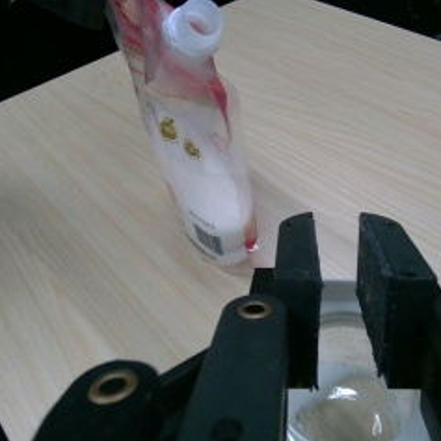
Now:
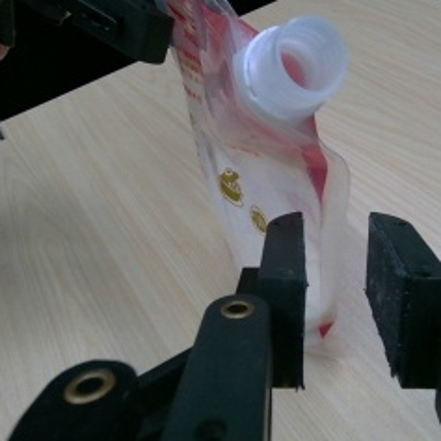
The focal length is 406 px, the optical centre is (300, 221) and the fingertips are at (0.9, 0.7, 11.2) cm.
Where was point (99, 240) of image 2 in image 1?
[58, 213]
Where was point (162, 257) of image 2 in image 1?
[117, 221]
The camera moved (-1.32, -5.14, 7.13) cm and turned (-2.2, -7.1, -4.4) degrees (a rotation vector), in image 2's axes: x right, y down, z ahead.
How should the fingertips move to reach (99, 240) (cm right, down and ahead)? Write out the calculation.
Same point in image 1: (58, 213)
Lens distortion: small
With the camera's turn undone = (58, 213) rotated by (2.2, 7.1, 4.4) degrees = (123, 183)
Disparity in y = 183 − 240 = -57 px
Pixels from centre = 183 − 221 = -38 px
Depth = (focal length × move down − pixels from centre × move ahead) ÷ disparity = (406 × (-5.14) − (-38) × 7.13) ÷ (-57) = (-2086.84 − (-270.94)) ÷ (-57) = -1815.9 ÷ (-57) = 31.9 cm
Right of the camera ≈ -15.9 cm
Down from the camera ≈ 1.6 cm
From the fingertips = (right, down, depth) − fingertips = (-15.9, 1.6, 31.9) − (0.9, 0.7, 11.2) = (-16.8, 0.9, 20.7) cm
If I closed now, would that point be between the fingertips? no
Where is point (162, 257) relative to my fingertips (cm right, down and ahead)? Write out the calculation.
Same point in image 1: (117, 221)
Lens distortion: small
With the camera's turn undone = (117, 221) rotated by (2.2, 7.1, 4.4) degrees = (175, 194)
Disparity in y = 194 − 257 = -63 px
Pixels from centre = 194 − 221 = -27 px
Depth = (focal length × move down − pixels from centre × move ahead) ÷ disparity = (406 × (-5.14) − (-27) × 7.13) ÷ (-63) = (-2086.84 − (-192.51)) ÷ (-63) = -1894.33 ÷ (-63) = 30.1 cm
Right of the camera = (x − centre x) × depth ÷ focal length = (162 − 300) × 30.1 ÷ 406 = -10.2 cm
Down from the camera = (y − centre y) × depth ÷ focal length = (257 − 221) × 30.1 ÷ 406 = 2.7 cm
From the fingertips = (right, down, depth) − fingertips = (-10.2, 2.7, 30.1) − (0.9, 0.7, 11.2) = (-11.1, 2.0, 18.9) cm
If I closed now, would that point be between the fingertips? no
